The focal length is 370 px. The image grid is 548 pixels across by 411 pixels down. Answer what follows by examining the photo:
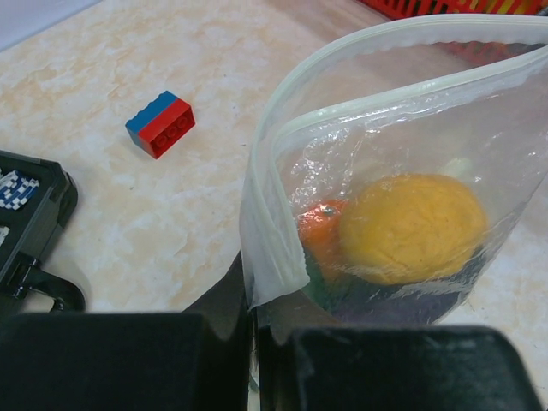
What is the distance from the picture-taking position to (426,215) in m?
0.19

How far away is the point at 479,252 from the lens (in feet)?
0.69

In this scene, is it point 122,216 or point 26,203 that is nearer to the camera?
point 26,203

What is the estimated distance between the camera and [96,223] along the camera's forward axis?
369 mm

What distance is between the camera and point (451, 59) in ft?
1.56

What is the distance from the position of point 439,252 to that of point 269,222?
0.420 ft

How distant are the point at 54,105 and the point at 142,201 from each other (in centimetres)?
18.7

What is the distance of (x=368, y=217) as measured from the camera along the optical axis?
0.19 meters

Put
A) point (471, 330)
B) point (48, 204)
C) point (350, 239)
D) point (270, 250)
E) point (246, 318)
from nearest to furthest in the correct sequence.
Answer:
point (471, 330) < point (246, 318) < point (270, 250) < point (350, 239) < point (48, 204)

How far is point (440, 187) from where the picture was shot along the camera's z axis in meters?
0.20

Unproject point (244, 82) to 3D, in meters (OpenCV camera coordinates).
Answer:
(-0.037, -0.153, 0.459)

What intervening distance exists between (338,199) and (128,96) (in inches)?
14.20

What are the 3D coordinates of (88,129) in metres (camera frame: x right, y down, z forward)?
(-0.218, -0.089, 0.423)

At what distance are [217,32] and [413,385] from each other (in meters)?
0.54

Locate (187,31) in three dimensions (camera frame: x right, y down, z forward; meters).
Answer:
(-0.120, -0.240, 0.502)

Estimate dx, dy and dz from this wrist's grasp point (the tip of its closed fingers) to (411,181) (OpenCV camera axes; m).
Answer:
(0.080, -0.032, 0.049)

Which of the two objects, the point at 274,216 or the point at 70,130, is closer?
the point at 274,216

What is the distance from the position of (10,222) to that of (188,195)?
0.16 metres

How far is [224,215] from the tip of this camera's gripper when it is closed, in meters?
0.23

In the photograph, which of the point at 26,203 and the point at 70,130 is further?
the point at 70,130

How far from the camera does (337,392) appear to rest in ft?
0.10

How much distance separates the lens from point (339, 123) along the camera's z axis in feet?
0.49

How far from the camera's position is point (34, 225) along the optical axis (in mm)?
315

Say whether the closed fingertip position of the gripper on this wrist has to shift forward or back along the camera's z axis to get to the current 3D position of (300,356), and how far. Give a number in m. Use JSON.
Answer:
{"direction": "back", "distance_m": 0.115}

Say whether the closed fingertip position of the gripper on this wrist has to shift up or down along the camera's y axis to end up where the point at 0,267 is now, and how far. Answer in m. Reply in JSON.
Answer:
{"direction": "down", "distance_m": 0.032}

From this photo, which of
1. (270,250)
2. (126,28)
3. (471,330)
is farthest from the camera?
(126,28)

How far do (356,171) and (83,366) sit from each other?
6.42 inches
